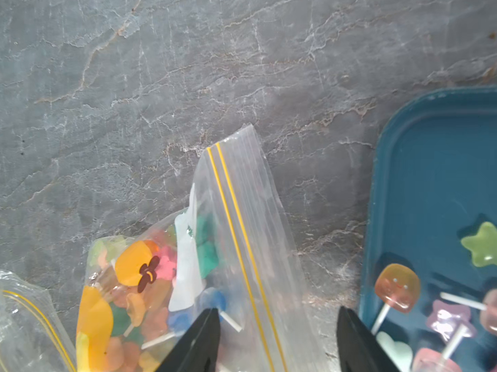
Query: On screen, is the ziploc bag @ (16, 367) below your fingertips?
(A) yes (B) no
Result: A
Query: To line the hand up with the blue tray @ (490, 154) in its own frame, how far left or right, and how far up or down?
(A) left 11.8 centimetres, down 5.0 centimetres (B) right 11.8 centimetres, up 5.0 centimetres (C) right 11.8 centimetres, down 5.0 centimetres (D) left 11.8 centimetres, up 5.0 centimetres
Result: B
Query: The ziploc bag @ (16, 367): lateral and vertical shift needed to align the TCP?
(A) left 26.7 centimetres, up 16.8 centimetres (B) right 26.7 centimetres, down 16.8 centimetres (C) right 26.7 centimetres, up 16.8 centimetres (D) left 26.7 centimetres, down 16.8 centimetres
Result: D
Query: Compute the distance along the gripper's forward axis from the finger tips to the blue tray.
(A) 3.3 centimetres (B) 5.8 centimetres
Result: B
